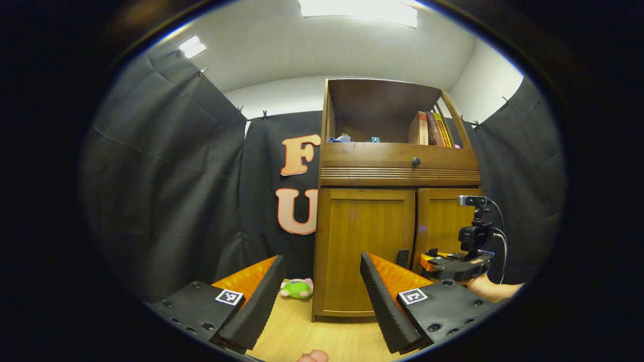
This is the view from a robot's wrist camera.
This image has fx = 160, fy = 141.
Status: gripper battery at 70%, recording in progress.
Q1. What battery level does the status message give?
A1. 70%

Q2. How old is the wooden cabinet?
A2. The photo can't show how old the cabinet is.

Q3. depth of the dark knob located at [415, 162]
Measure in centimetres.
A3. 40.9 cm.

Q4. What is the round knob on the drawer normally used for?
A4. Pulling the drawer open

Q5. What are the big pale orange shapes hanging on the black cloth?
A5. Letters, F and U

